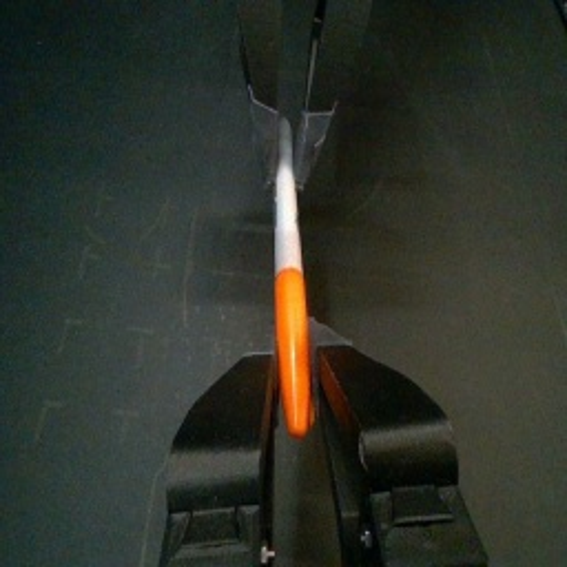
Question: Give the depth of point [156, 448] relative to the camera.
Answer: 0.181 m.

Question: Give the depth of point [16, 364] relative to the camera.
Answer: 0.191 m.

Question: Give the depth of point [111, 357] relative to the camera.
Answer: 0.196 m.

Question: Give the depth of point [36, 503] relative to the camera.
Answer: 0.170 m.

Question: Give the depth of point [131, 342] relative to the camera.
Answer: 0.199 m.

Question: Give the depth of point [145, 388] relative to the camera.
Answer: 0.191 m.

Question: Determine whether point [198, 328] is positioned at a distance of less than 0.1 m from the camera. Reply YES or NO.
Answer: NO.

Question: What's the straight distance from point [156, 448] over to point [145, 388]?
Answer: 0.025 m.

